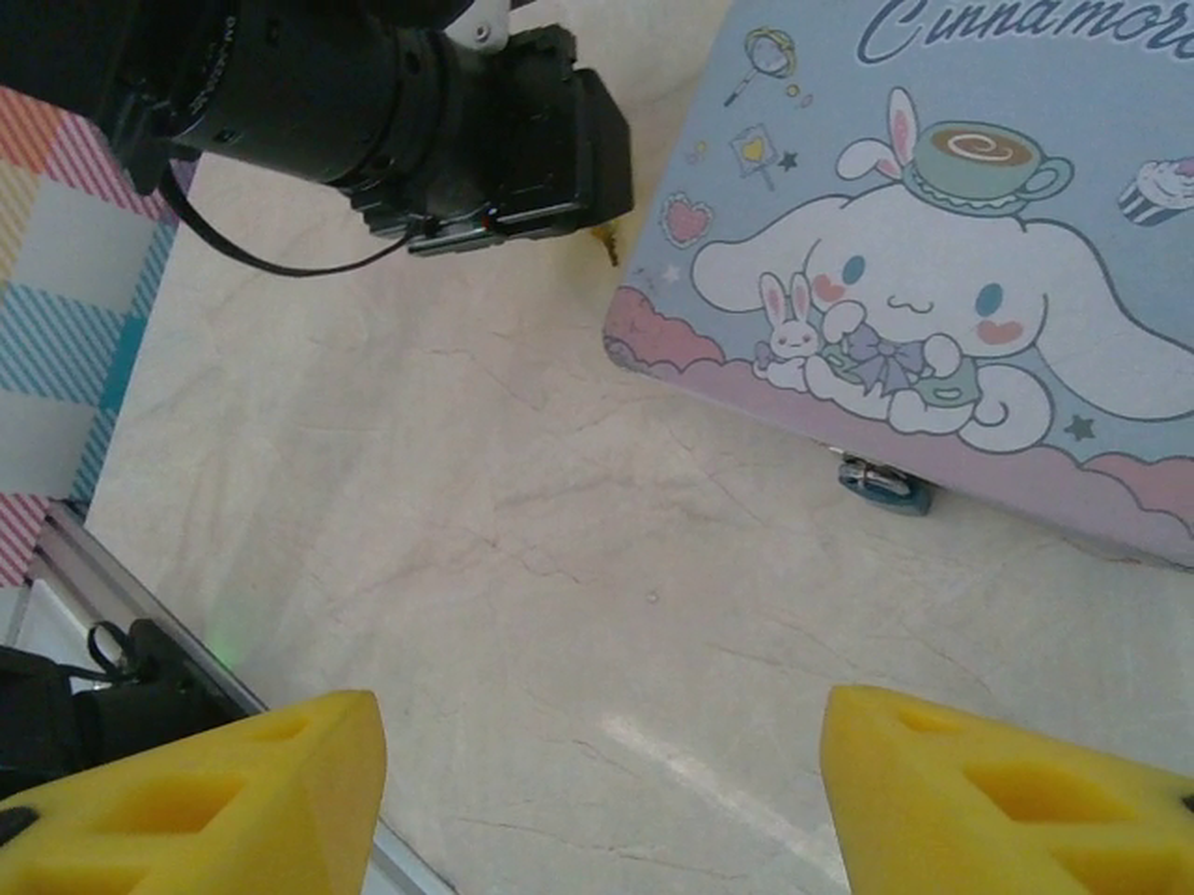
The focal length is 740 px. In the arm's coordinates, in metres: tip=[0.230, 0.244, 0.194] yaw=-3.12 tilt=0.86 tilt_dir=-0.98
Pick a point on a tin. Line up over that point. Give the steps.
Tin: pixel (971, 280)
Going straight down, the gripper lands at: (895, 661)
Offset right in the image ≈ 0.043 m
Offset up in the image ≈ 0.094 m
Image right, in the arm's axes = (cos(yaw), sin(yaw)) = (cos(-3.12), sin(-3.12)) = (-1.000, -0.022)
Image up, in the arm's axes = (-sin(yaw), cos(yaw)) = (0.022, -1.000)
Move = offset right * image right + offset up * image up = 0.043 * (-1.000, -0.022) + 0.094 * (0.022, -1.000) = (-0.041, -0.095) m
Goal = tip + move = (0.230, 0.244) + (-0.041, -0.095) = (0.189, 0.149) m
Distance to move = sqrt((-0.041)^2 + (-0.095)^2) = 0.103 m
Lined up to begin with (within 0.02 m)? 0.103 >= 0.02, so no
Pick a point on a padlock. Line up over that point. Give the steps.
Padlock: pixel (885, 485)
Going straight down, the gripper lands at: (895, 661)
Offset right in the image ≈ 0.008 m
Offset up in the image ≈ 0.055 m
Image right, in the arm's axes = (cos(yaw), sin(yaw)) = (cos(-3.12), sin(-3.12)) = (-1.000, -0.022)
Image up, in the arm's axes = (-sin(yaw), cos(yaw)) = (0.022, -1.000)
Move = offset right * image right + offset up * image up = 0.008 * (-1.000, -0.022) + 0.055 * (0.022, -1.000) = (-0.007, -0.055) m
Goal = tip + move = (0.230, 0.244) + (-0.007, -0.055) = (0.223, 0.189) m
Distance to move = sqrt((-0.007)^2 + (-0.055)^2) = 0.055 m
Lined up to begin with (within 0.02 m)? 0.055 >= 0.02, so no
